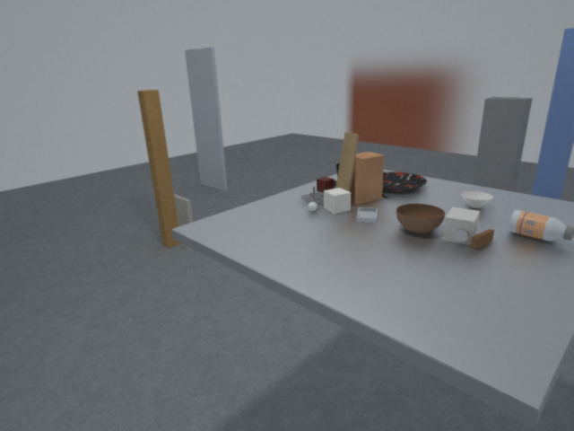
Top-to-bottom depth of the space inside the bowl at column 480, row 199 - 0.03 m
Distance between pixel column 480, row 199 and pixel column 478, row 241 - 0.32 m
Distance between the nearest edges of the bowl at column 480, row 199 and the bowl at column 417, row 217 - 0.16 m
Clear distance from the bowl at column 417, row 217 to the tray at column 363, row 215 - 0.05 m
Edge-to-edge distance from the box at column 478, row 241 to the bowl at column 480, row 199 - 0.20 m
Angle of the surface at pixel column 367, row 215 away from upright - 86 degrees
